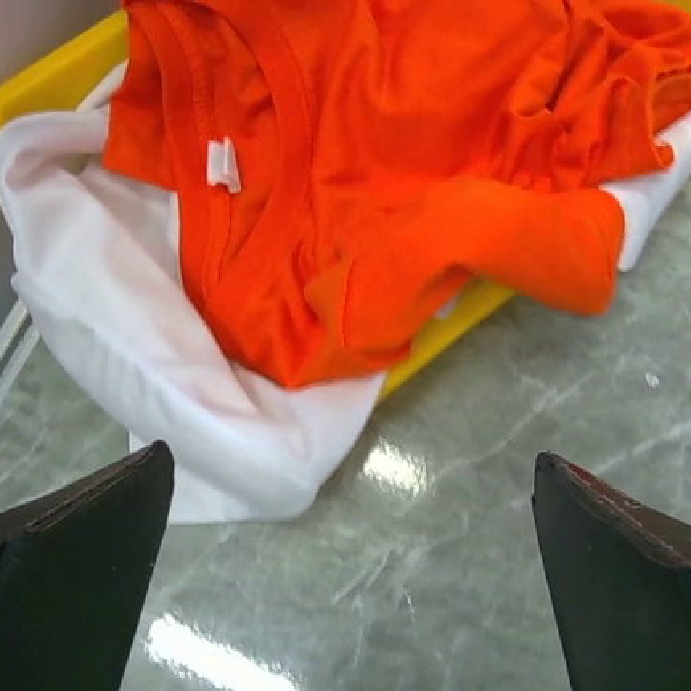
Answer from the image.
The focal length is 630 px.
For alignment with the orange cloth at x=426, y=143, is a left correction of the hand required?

No

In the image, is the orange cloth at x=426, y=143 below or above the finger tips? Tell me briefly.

In the image, the orange cloth at x=426, y=143 is above the finger tips.

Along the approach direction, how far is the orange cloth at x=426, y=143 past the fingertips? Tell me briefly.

9.7 inches forward.

